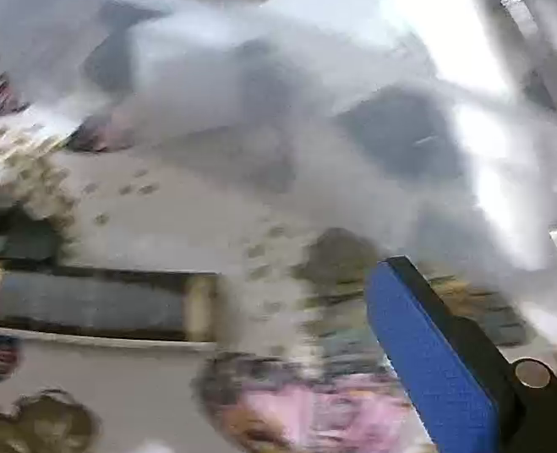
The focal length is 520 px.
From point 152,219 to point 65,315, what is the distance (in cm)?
4.3

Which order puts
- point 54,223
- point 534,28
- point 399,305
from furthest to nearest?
point 534,28, point 54,223, point 399,305

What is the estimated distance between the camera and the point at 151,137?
0.534 ft

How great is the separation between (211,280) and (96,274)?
0.107 ft

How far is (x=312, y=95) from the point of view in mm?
118

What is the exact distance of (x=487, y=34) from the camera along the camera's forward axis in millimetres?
176

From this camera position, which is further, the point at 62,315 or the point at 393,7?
the point at 393,7

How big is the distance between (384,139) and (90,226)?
0.308ft

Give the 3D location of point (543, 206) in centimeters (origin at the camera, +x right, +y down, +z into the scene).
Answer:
(6.7, -0.2, 11.9)

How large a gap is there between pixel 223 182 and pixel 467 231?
7.8cm

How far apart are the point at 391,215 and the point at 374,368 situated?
0.044 m

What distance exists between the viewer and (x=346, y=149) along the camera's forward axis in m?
0.131

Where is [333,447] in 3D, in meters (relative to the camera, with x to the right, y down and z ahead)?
(0.018, 0.061, 0.135)

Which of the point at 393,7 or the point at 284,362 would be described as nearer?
the point at 284,362

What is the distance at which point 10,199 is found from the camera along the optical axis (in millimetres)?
159

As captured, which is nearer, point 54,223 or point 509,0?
point 54,223

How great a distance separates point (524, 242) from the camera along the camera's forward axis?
135 mm

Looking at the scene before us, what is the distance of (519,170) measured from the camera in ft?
0.369

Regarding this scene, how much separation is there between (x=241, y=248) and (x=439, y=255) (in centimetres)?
6.2

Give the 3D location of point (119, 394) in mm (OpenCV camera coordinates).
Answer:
(-41, 48, 135)

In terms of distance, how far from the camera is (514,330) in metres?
0.155

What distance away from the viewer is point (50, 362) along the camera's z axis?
0.136 metres

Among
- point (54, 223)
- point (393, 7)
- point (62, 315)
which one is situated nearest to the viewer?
point (62, 315)
